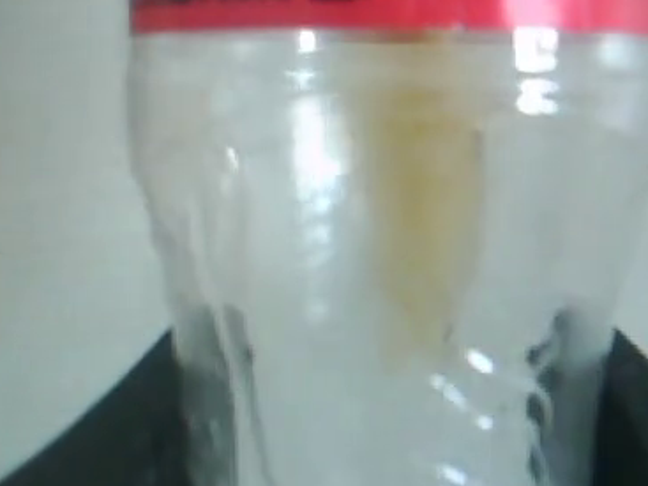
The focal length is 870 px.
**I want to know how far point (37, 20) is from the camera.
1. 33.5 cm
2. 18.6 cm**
2

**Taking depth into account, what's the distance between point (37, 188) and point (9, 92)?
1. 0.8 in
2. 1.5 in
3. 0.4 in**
1

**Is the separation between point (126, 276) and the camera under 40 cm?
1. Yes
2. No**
1

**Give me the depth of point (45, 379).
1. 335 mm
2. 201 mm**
2

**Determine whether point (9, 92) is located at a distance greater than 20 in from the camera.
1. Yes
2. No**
2

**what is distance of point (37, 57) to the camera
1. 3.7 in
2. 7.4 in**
2

